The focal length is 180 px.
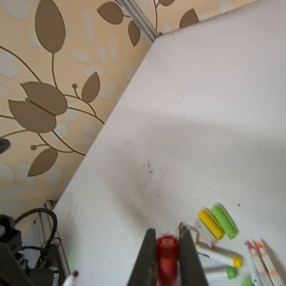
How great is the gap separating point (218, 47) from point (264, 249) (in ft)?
1.312

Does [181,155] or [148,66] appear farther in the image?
[148,66]

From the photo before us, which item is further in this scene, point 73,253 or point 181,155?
point 73,253

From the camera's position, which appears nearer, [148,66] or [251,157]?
[251,157]

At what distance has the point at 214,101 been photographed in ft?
1.111

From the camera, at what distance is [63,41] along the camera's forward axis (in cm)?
61.5

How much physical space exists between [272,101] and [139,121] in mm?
326

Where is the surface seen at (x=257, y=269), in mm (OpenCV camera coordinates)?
(124, 128, 182)

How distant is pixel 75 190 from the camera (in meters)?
0.594

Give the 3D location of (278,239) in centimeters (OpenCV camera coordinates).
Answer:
(15.2, 10.1, 18.4)

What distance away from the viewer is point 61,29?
60.6cm

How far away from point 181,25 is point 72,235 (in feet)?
2.333

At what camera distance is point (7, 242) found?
21.8cm

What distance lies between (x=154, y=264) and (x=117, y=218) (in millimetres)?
343

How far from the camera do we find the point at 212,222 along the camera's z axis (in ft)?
0.777

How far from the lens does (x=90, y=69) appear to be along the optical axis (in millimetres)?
676

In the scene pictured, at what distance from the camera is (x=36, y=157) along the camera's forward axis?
2.146 ft

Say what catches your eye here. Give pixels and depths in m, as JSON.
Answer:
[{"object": "red pen cap", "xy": [167, 257], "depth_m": 0.074}]
